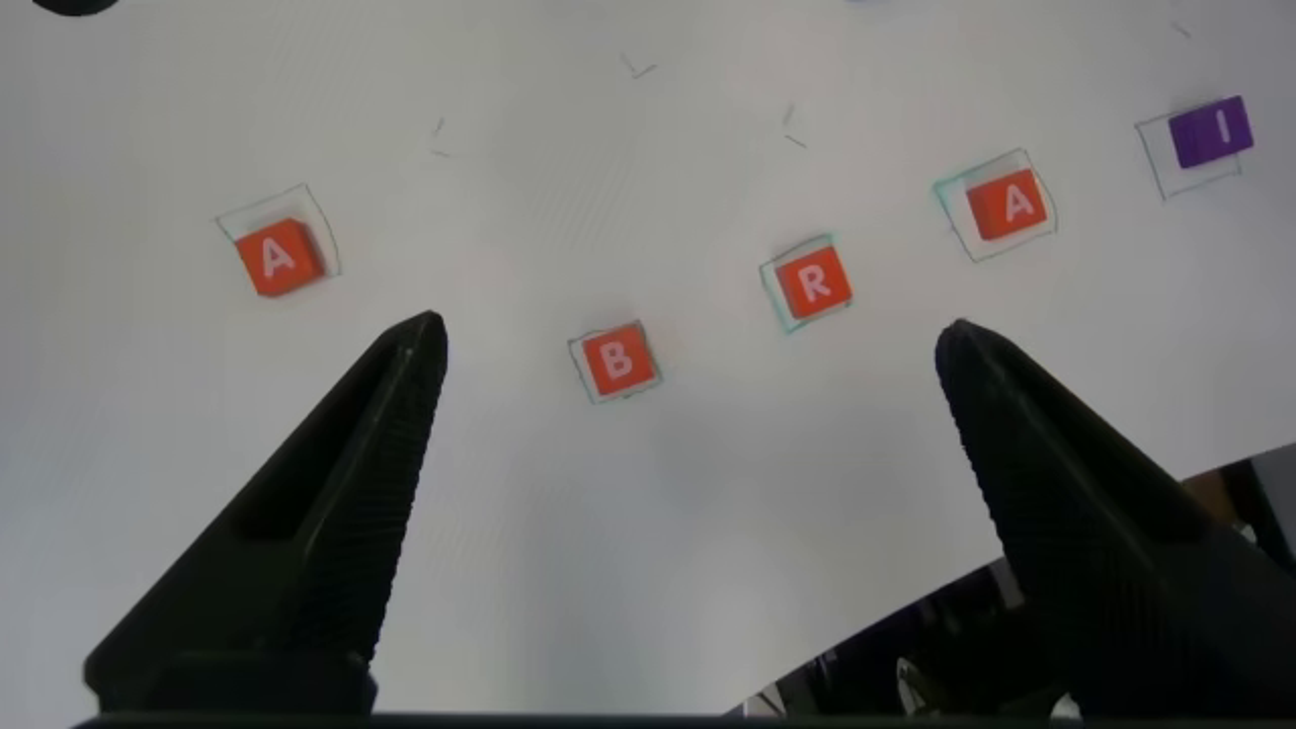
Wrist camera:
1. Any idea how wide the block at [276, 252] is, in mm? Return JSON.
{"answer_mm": 33}
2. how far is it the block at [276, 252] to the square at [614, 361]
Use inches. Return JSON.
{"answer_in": 6.9}
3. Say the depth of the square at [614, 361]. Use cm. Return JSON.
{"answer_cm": 33.2}
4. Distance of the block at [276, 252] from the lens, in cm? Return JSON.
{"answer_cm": 31.9}
